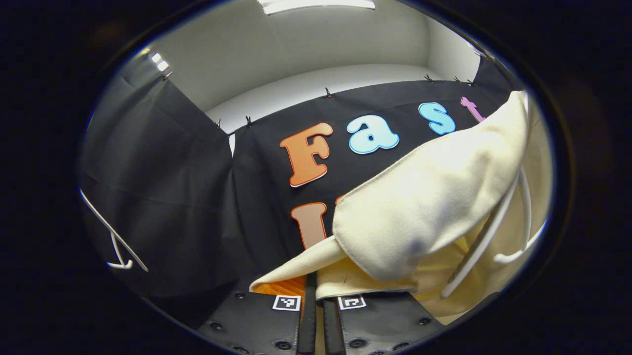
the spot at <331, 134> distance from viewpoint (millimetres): 711
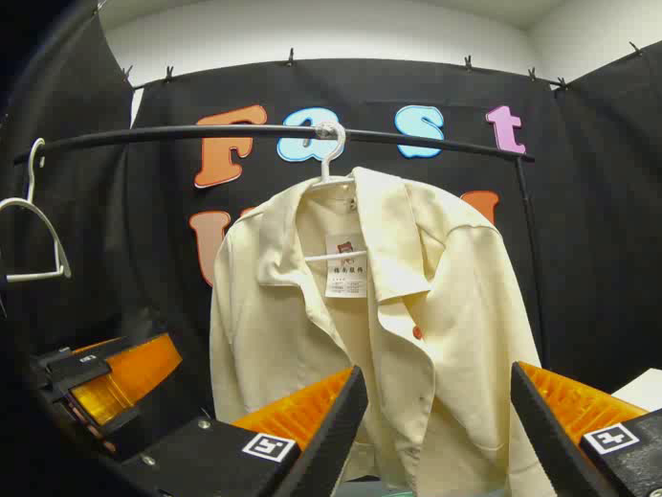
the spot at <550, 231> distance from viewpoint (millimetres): 1022
